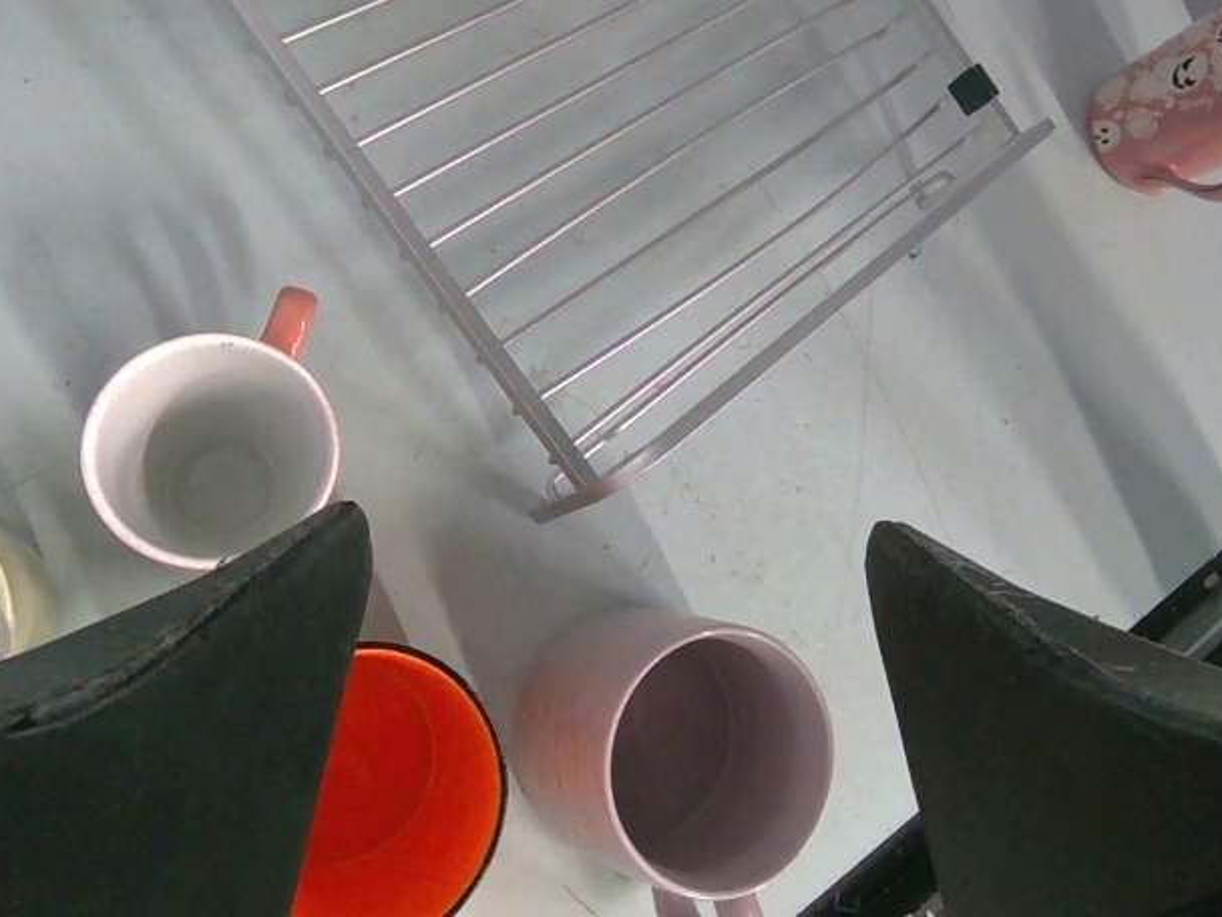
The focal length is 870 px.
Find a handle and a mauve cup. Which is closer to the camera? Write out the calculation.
Handle: at (296, 302), depth ≈ 28.5 cm
Mauve cup: at (674, 726), depth ≈ 37.1 cm
Depths: 28.5 < 37.1
Closer: handle
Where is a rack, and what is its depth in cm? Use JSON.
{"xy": [658, 137], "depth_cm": 43.5}
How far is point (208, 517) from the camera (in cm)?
31.9
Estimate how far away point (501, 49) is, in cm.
41.0
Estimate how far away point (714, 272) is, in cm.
43.3
